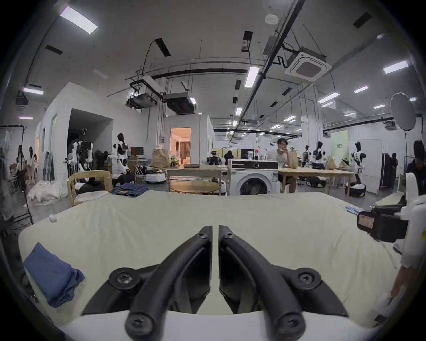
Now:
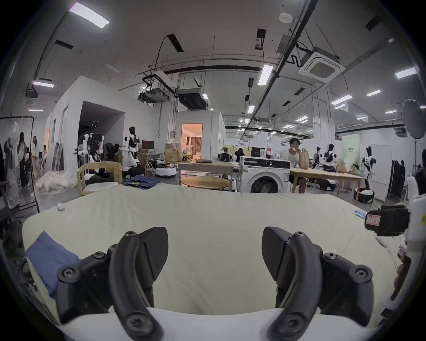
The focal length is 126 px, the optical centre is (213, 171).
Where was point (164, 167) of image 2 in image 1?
[154, 173]
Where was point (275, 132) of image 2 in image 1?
[263, 133]
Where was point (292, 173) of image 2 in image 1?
[280, 173]
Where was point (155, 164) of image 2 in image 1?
[145, 170]
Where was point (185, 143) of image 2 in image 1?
[174, 148]
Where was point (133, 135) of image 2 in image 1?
[122, 142]
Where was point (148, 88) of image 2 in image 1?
[135, 93]
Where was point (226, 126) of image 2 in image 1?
[215, 129]
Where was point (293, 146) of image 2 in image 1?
[281, 146]
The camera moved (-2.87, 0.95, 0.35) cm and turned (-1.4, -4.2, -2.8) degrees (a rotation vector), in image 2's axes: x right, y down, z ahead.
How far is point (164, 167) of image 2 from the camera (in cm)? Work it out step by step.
Match in image 1: (154, 173)
Lens distortion: small
With the camera's turn undone = (154, 173) rotated by (1.4, 4.2, 2.8) degrees = (165, 167)
Parallax in x = 165 − 164 = 1 px, too small to triangulate
Estimated depth ≈ 396.3 cm
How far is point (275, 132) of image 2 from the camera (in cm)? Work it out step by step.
Match in image 1: (263, 133)
Lens distortion: too large to triangulate
Estimated depth ≈ 684.1 cm
